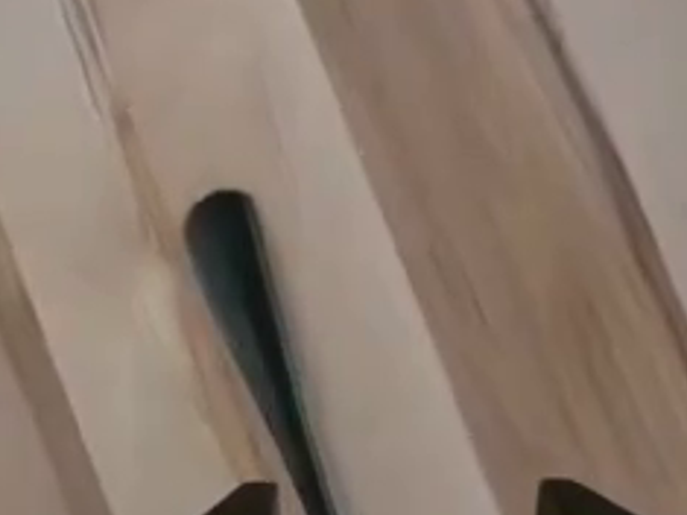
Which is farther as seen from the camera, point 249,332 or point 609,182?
point 249,332

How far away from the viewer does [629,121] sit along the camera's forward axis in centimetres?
16.8

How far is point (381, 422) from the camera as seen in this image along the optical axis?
0.191 m

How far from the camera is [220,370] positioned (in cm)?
20.7

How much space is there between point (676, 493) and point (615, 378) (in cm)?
2.3

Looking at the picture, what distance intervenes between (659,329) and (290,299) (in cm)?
7.3

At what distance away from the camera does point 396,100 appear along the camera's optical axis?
0.186 m

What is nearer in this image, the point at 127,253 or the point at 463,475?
the point at 463,475

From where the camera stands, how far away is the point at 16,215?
229 millimetres

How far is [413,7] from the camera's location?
18.3 cm

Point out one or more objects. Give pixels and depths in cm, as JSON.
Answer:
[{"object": "spoon", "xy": [317, 504], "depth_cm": 19.7}]

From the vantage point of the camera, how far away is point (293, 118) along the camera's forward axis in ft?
0.640

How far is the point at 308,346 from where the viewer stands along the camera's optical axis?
0.197 m

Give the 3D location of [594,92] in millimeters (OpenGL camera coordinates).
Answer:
(44, 28, -170)

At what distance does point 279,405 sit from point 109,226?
0.188 feet

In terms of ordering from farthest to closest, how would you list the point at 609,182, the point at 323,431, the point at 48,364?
the point at 48,364 → the point at 323,431 → the point at 609,182

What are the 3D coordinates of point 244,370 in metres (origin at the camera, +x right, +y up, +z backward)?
(-0.021, -0.024, -0.203)

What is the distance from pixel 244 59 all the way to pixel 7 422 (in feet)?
0.360
